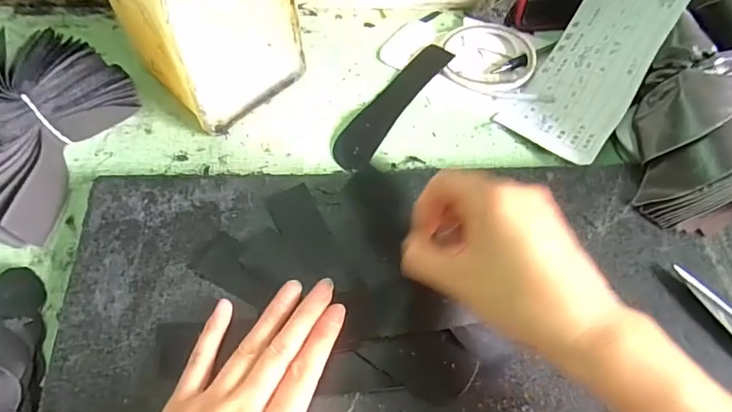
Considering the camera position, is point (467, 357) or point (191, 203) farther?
point (191, 203)

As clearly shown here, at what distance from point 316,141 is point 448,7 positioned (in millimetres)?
218

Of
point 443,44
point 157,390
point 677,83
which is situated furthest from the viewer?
point 443,44

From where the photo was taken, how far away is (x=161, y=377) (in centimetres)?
28.4

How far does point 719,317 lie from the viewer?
0.313m

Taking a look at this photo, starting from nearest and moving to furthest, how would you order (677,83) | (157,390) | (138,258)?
(157,390), (138,258), (677,83)

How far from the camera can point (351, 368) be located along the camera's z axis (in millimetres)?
290

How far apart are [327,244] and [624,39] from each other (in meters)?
0.315

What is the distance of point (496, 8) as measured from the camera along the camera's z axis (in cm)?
46.2

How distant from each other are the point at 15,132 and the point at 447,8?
40.9 centimetres

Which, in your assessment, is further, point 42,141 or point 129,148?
point 129,148

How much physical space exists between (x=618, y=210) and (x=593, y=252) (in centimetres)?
4.5

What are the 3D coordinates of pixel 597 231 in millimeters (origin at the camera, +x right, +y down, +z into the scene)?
(176, 19, 347)

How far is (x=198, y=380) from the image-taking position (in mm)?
270

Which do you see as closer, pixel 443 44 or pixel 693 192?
pixel 693 192

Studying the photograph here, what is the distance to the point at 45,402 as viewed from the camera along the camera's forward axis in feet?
0.907

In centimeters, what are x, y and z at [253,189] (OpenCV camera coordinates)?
(-8.5, -1.2, 34.8)

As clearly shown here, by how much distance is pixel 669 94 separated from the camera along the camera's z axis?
0.363 metres

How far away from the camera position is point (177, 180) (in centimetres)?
35.0

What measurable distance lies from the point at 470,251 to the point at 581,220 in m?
0.151

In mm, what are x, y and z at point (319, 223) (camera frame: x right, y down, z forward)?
(-34, 13, 338)

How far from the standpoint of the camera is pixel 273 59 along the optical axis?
40.0 centimetres

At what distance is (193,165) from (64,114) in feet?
0.344
